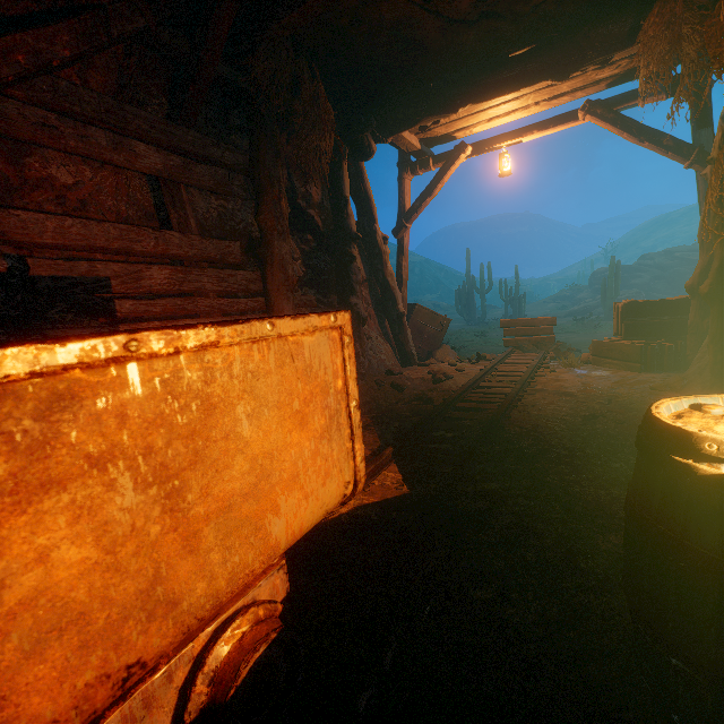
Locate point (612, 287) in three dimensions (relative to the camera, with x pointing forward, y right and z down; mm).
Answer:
(19891, 13768, -4071)

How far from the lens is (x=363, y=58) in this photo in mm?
4164

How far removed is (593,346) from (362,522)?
19.4 feet

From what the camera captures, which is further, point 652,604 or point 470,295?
point 470,295

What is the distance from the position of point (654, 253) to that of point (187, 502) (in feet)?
138

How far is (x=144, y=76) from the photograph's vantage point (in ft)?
10.7

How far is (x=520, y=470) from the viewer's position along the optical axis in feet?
9.25

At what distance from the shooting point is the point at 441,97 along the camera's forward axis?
191 inches

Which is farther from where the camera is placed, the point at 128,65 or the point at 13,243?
the point at 128,65

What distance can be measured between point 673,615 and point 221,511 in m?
1.34

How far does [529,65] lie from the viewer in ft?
14.0

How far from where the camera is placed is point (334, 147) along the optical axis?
5562mm

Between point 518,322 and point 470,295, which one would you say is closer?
point 518,322

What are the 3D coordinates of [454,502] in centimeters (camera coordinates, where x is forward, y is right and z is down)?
(254, 65, 99)

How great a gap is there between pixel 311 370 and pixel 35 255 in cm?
307

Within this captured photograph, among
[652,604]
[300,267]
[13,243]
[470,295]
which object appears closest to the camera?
[652,604]

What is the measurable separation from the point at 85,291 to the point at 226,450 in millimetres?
2673

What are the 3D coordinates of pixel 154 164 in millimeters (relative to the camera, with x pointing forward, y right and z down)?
(3158, -1811, -1722)

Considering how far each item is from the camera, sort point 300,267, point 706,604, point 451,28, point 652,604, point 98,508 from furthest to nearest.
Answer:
point 300,267
point 451,28
point 652,604
point 706,604
point 98,508

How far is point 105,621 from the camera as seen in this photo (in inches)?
26.3

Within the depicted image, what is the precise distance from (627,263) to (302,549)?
92.2 metres

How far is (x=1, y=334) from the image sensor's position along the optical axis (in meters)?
2.75

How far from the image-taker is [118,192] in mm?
3227
